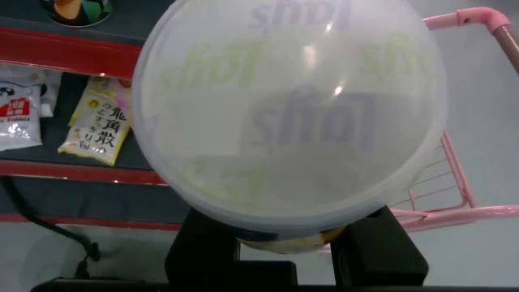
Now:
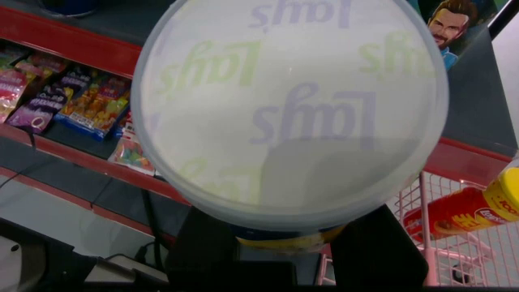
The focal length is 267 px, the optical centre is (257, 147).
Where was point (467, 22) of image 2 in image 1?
out of view
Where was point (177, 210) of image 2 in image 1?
[50, 188]
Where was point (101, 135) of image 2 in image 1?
out of view
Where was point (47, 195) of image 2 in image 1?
out of view
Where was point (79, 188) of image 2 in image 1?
out of view
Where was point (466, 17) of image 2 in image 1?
out of view
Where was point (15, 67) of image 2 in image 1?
out of view
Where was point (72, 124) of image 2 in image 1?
out of view
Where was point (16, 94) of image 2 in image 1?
out of view
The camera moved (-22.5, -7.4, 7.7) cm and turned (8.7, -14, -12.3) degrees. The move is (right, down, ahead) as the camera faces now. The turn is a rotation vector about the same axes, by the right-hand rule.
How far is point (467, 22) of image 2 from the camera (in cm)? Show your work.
Same point in image 1: out of view, so can't triangulate
Depth: about 18.1 cm
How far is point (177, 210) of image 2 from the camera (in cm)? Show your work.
Same point in image 1: (50, 188)
Lens distortion: small
Corrected for the turn = (50, 188) rotated by (-8.7, 14, 12.3) degrees = (129, 188)
Parallax in x = 129 - 177 = -48 px
Pixels from centre = 129 - 257 = -128 px
Depth = (focal length * move right - pixels from centre * move ahead) / parallax = (267 * (-22.5) - (-128) * 7.7) / (-48) = (-6007.5 - (-985.6)) / (-48) = -5021.9 / (-48) = 104.6 cm
